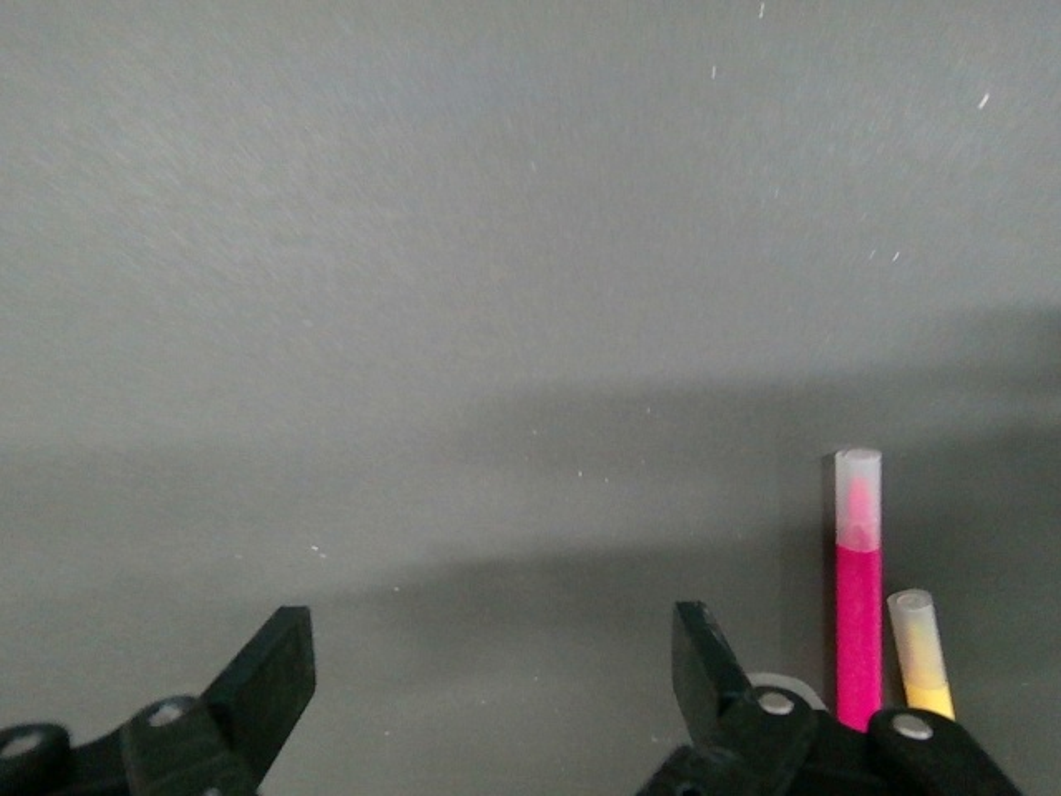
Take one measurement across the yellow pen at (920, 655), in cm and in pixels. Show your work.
True span ≈ 1.6 cm
Endpoints: (899, 660), (943, 651)
Span in pixels = √((943 − 899)² + (660 − 651)²) = 45 px
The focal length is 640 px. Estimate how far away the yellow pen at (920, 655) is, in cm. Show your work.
Depth = focal length × true span / span in pixels = 640 × 1.6 / 45 = 22.8 cm
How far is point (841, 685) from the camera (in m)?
0.25
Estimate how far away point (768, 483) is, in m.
0.24
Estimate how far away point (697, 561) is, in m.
0.24
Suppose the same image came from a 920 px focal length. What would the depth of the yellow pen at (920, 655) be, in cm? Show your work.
Depth = focal length × true span / span in pixels = 920 × 1.6 / 45 = 32.7 cm
